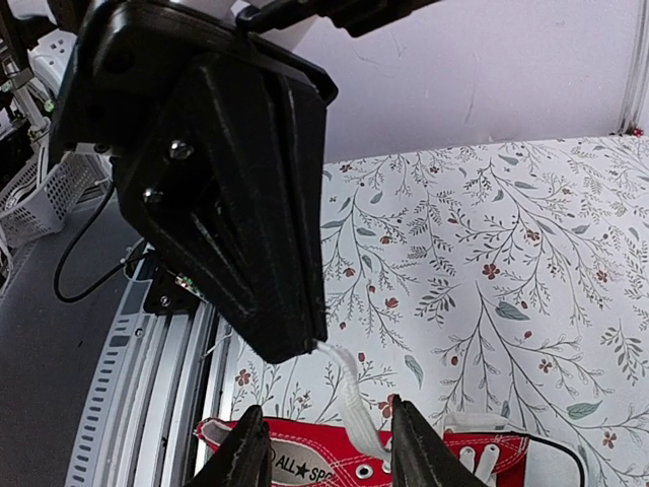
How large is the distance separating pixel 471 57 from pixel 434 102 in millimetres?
97

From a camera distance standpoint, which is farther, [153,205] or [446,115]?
[446,115]

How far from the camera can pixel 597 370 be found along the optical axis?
0.215m

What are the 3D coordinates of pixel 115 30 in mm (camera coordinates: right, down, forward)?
(-50, -50, 61)

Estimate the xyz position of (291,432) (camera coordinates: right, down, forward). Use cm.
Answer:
(-2.1, 11.9, 19.2)

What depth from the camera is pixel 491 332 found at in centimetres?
26.9

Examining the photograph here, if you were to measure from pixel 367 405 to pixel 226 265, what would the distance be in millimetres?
203

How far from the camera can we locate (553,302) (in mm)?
272

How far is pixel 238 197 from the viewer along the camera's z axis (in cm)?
8.1

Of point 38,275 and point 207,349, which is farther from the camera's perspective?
point 38,275

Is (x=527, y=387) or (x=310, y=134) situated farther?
(x=527, y=387)

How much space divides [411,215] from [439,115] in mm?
236

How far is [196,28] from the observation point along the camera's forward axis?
0.247ft

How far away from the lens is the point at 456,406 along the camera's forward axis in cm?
23.2

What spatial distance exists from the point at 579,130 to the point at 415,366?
0.574m

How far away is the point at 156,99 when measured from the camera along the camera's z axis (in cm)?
8.2

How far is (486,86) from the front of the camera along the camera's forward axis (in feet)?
1.566
